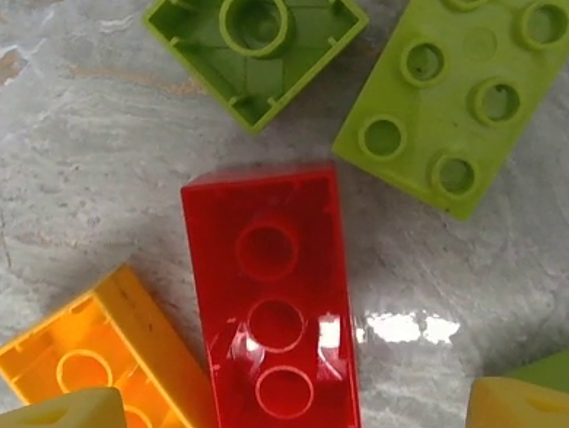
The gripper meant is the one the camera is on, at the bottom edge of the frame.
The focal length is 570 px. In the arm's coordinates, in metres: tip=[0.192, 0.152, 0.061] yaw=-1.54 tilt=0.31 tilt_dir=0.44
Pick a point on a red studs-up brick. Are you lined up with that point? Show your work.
Red studs-up brick: at (273, 310)
Going straight down, the gripper lands at: (311, 338)
Gap right in the image ≈ -0.008 m
Gap up in the image ≈ 0.006 m
Image right, in the arm's axes = (cos(yaw), sin(yaw)) = (cos(-1.54), sin(-1.54)) = (0.031, -1.000)
Image up, in the arm's axes = (-sin(yaw), cos(yaw)) = (1.000, 0.031)
Move = gap right × image right + gap up × image up = -0.008 × (0.031, -1.000) + 0.006 × (1.000, 0.031) = (0.006, 0.008) m
New position = tip + move = (0.192, 0.152) + (0.006, 0.008) = (0.198, 0.160) m
Distance to move = √(0.006² + 0.008²) = 0.010 m
Lined up (within 0.02 m)? 0.010 < 0.02, so yes
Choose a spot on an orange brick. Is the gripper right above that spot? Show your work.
Orange brick: at (113, 368)
Going straight down, the gripper lands at: (311, 338)
Gap right in the image ≈ -0.045 m
Gap up in the image ≈ -0.009 m
Image right, in the arm's axes = (cos(yaw), sin(yaw)) = (cos(-1.54), sin(-1.54)) = (0.031, -1.000)
Image up, in the arm's axes = (-sin(yaw), cos(yaw)) = (1.000, 0.031)
Move = gap right × image right + gap up × image up = -0.045 × (0.031, -1.000) + (-0.009) × (1.000, 0.031) = (-0.010, 0.045) m
New position = tip + move = (0.192, 0.152) + (-0.010, 0.045) = (0.182, 0.197) m
Distance to move = √((-0.010)² + 0.045²) = 0.046 m
Lined up (within 0.02 m)? 0.046 ≥ 0.02, so no
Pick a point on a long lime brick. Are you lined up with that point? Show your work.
Long lime brick: at (488, 32)
Going straight down, the gripper lands at: (311, 338)
Gap right in the image ≈ 0.034 m
Gap up in the image ≈ 0.062 m
Image right, in the arm's axes = (cos(yaw), sin(yaw)) = (cos(-1.54), sin(-1.54)) = (0.031, -1.000)
Image up, in the arm's axes = (-sin(yaw), cos(yaw)) = (1.000, 0.031)
Move = gap right × image right + gap up × image up = 0.034 × (0.031, -1.000) + 0.062 × (1.000, 0.031) = (0.063, -0.032) m
New position = tip + move = (0.192, 0.152) + (0.063, -0.032) = (0.255, 0.120) m
Distance to move = √(0.063² + (-0.032)²) = 0.071 m
Lined up (within 0.02 m)? 0.071 ≥ 0.02, so no
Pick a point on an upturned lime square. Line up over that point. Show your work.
Upturned lime square: at (254, 13)
Going straight down, the gripper lands at: (311, 338)
Gap right in the image ≈ -0.011 m
Gap up in the image ≈ 0.067 m
Image right, in the arm's axes = (cos(yaw), sin(yaw)) = (cos(-1.54), sin(-1.54)) = (0.031, -1.000)
Image up, in the arm's axes = (-sin(yaw), cos(yaw)) = (1.000, 0.031)
Move = gap right × image right + gap up × image up = -0.011 × (0.031, -1.000) + 0.067 × (1.000, 0.031) = (0.067, 0.013) m
New position = tip + move = (0.192, 0.152) + (0.067, 0.013) = (0.259, 0.165) m
Distance to move = √(0.067² + 0.013²) = 0.068 m
Lined up before the move (within 0.02 m)? 0.068 ≥ 0.02, so no
